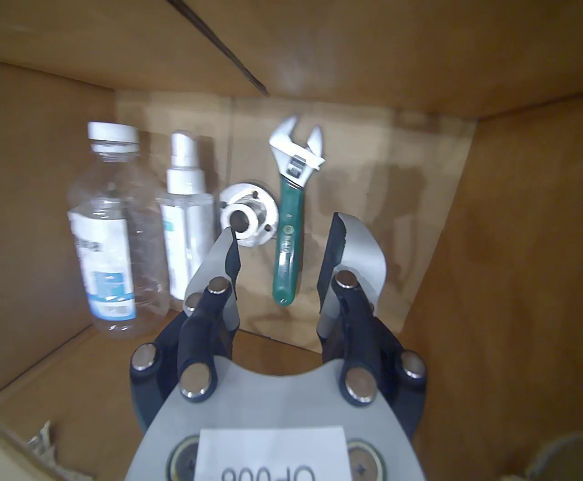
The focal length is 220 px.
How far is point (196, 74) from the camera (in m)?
0.13
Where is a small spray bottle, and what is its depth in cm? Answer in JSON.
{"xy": [187, 209], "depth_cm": 16.5}
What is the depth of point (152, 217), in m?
0.16
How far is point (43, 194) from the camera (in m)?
0.15
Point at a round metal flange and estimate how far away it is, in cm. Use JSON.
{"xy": [248, 207], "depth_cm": 17.0}
